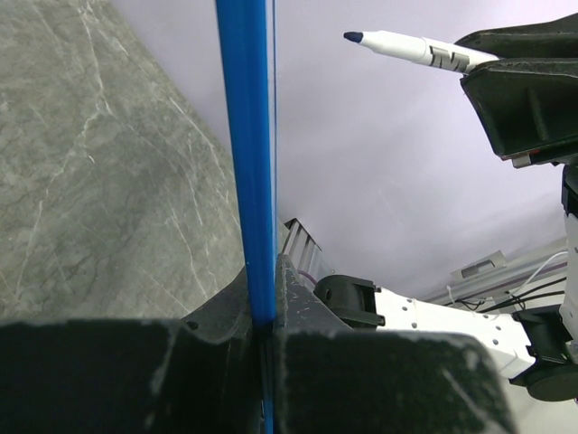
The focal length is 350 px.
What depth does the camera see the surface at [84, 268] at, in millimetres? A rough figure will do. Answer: About 317 millimetres.
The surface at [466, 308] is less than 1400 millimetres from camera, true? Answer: yes
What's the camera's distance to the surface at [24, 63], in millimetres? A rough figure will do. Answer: 368 millimetres from the camera.
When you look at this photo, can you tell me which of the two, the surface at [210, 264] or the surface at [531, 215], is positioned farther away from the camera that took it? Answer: The surface at [531, 215] is the more distant one.
